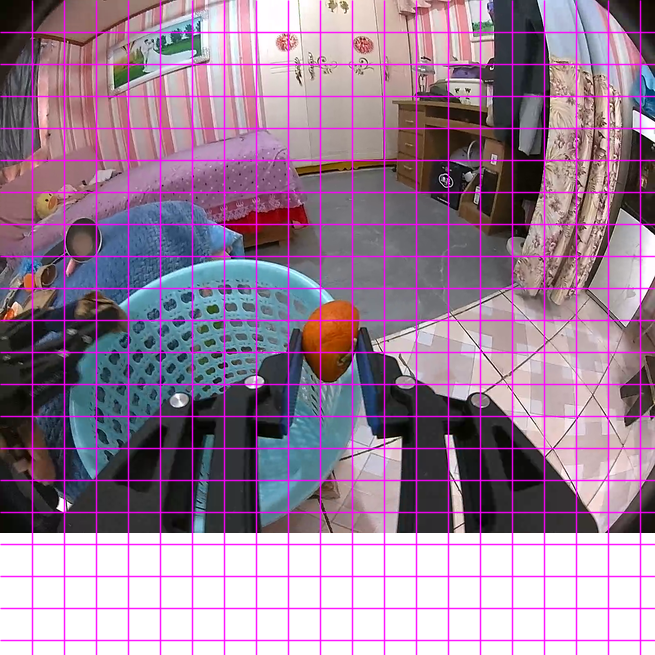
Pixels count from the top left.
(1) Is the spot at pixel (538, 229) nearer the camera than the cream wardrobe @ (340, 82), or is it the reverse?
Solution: the spot at pixel (538, 229)
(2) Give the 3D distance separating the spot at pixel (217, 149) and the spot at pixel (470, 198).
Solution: 5.3 ft
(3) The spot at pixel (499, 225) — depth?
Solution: 4.1 ft
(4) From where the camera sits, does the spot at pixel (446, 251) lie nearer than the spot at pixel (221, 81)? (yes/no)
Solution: yes
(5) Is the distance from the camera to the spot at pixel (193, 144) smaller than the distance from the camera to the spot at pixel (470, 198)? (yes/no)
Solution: no
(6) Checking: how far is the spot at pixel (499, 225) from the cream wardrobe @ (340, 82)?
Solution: 6.3 ft
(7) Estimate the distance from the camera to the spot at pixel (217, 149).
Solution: 4.2 ft
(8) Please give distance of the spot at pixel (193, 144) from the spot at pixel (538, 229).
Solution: 10.3 ft
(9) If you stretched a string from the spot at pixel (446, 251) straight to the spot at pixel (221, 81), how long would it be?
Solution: 9.3 ft
